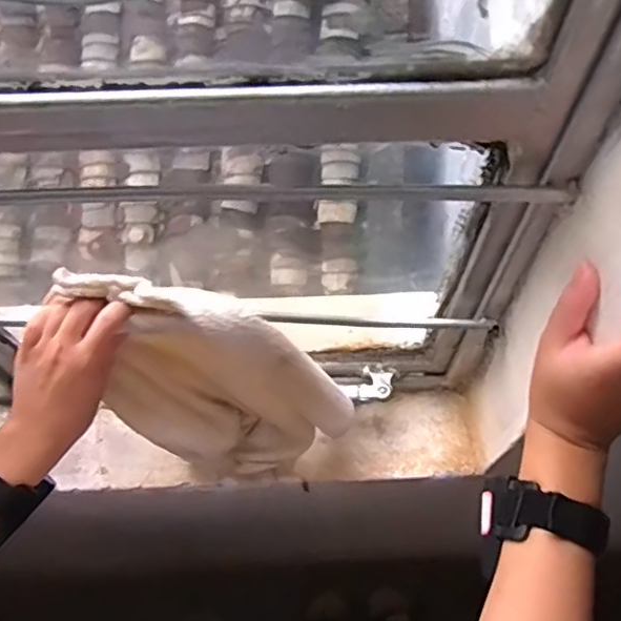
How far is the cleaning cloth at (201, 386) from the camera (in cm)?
51.8
